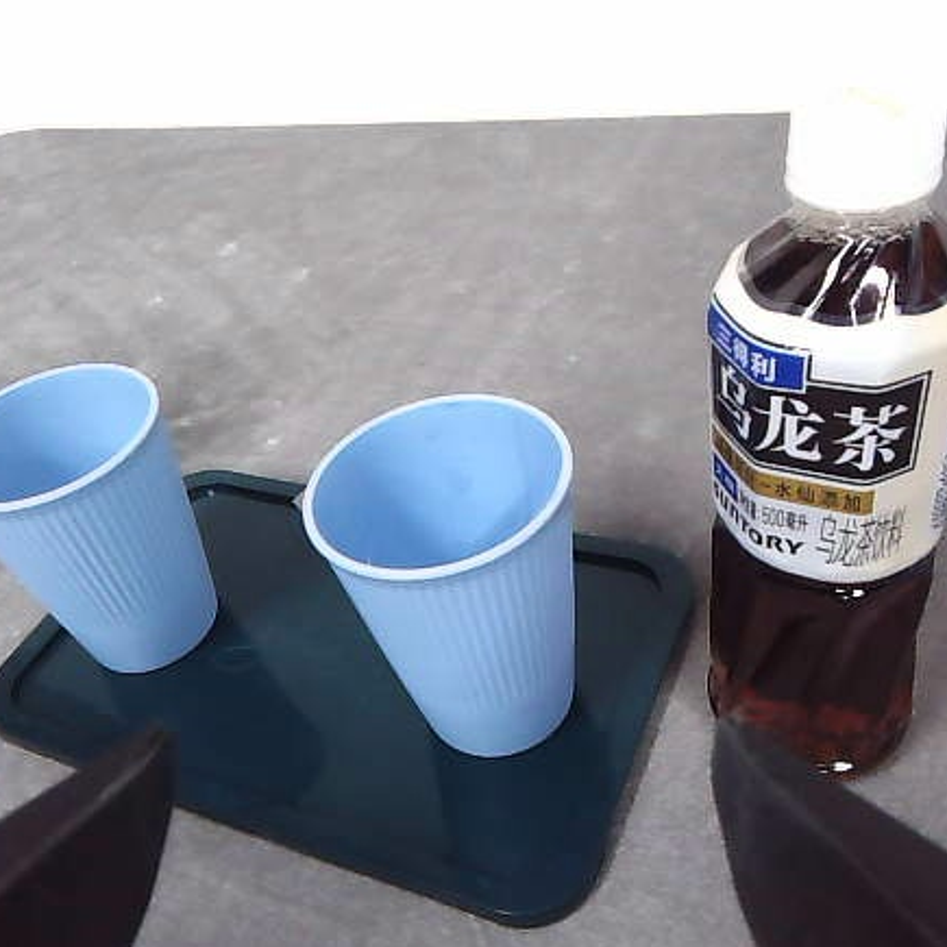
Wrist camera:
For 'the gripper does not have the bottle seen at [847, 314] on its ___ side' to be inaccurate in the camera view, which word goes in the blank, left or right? right
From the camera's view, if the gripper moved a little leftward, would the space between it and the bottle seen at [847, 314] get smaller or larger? larger
